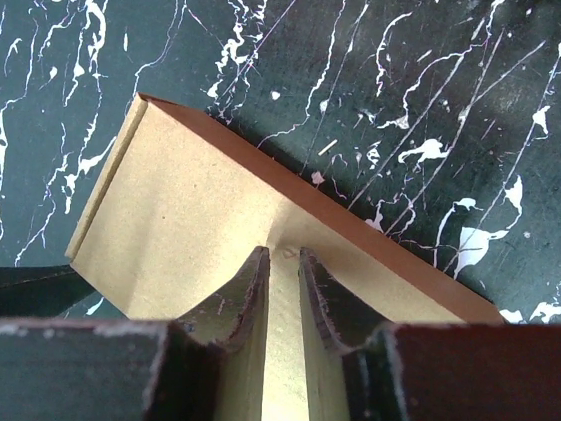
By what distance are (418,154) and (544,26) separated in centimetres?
7.3

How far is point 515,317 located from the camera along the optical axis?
0.571 ft

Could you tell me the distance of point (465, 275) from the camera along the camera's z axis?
0.180 meters

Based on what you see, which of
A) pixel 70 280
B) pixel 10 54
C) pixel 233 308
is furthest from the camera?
pixel 10 54

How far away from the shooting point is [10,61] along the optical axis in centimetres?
26.6

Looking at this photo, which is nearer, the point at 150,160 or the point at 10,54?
the point at 150,160

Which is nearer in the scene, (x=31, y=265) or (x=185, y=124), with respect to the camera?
(x=185, y=124)

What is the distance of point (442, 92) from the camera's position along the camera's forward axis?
17.7cm

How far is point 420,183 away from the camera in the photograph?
184mm

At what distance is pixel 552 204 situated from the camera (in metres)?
0.166

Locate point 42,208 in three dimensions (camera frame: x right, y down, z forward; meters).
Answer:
(-0.161, -0.001, 0.267)

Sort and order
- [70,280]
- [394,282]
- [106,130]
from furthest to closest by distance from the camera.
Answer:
[106,130] → [70,280] → [394,282]

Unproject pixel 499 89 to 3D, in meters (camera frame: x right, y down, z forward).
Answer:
(0.097, -0.054, 0.169)

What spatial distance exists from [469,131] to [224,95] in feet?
0.413

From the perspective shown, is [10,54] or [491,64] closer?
[491,64]

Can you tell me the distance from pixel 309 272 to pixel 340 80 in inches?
4.52

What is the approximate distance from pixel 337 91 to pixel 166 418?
0.593 feet

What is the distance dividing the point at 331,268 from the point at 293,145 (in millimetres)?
77

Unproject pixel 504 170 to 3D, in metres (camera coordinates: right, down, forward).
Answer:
(0.100, -0.018, 0.171)

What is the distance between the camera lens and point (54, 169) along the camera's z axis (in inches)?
10.25

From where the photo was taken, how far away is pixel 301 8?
7.73 inches

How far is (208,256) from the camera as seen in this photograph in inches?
6.58

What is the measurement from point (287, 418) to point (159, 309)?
0.238 ft
